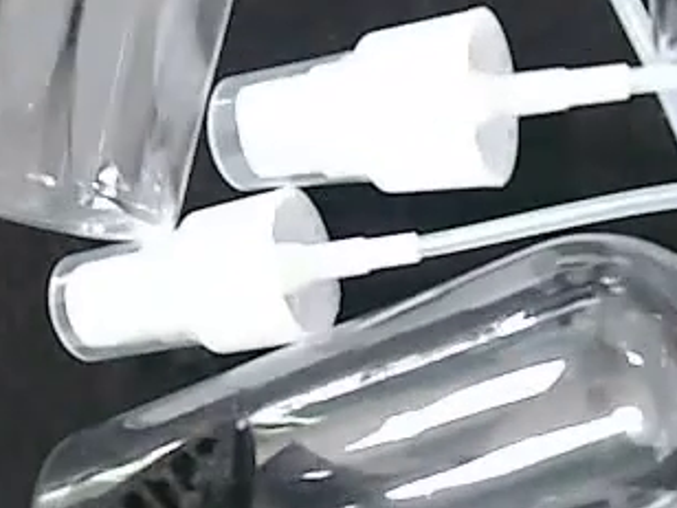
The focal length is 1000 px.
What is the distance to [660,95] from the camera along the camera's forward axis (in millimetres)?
136

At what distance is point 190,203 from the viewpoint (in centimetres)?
16.1

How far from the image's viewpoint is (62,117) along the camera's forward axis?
0.139m

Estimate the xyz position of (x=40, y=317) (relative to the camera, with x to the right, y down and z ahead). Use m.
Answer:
(-0.052, 0.011, 0.173)

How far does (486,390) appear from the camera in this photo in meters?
0.122

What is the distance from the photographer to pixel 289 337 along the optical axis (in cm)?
14.5

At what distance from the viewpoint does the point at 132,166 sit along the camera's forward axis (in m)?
0.144

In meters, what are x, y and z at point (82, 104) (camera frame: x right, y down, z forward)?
(-0.035, -0.021, 0.139)

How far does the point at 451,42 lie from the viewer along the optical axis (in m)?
0.128

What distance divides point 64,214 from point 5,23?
2.7 cm

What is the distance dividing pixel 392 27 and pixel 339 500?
0.063 metres

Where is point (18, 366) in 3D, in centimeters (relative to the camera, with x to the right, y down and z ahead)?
(-5.7, 2.0, 17.5)

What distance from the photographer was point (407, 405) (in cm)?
12.7

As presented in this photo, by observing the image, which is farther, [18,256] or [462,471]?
[18,256]

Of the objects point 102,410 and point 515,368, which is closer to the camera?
point 515,368

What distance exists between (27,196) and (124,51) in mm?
24

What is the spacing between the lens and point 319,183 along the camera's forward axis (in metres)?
0.154

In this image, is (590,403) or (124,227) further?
(124,227)
